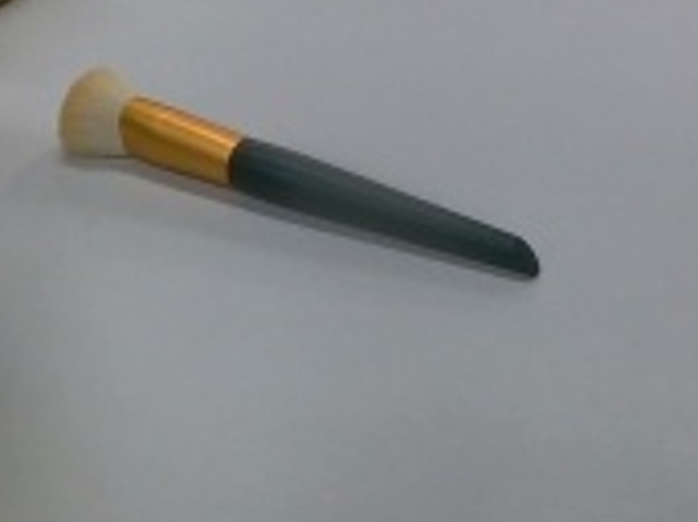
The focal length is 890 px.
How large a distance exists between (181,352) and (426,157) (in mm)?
112

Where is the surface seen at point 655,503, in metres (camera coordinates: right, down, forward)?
(0.063, 0.050, 0.190)

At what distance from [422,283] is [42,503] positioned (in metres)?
0.111

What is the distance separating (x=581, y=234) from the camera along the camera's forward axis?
260 millimetres

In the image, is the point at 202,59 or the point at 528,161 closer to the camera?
the point at 528,161

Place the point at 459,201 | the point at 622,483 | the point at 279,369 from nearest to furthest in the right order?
1. the point at 622,483
2. the point at 279,369
3. the point at 459,201

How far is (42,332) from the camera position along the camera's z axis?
24.0cm

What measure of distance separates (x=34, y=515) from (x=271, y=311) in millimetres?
79

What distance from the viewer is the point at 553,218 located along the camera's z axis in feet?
0.874

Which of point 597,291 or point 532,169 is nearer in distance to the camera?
point 597,291

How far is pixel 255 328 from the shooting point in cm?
23.7

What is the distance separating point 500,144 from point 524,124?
1.6 centimetres

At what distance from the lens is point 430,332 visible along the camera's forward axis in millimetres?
232

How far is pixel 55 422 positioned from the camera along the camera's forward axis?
216 millimetres

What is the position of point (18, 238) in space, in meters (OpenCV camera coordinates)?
(-0.103, -0.007, 0.273)

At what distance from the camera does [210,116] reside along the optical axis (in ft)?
1.070

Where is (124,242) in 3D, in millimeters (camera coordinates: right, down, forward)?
(-69, -6, 269)

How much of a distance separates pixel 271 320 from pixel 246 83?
0.446ft

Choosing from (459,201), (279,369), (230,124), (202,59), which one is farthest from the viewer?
(202,59)

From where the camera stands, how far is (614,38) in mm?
354

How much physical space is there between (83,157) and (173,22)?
0.113 m

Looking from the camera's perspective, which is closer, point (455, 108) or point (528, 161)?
point (528, 161)

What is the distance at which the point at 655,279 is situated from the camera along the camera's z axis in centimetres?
24.3
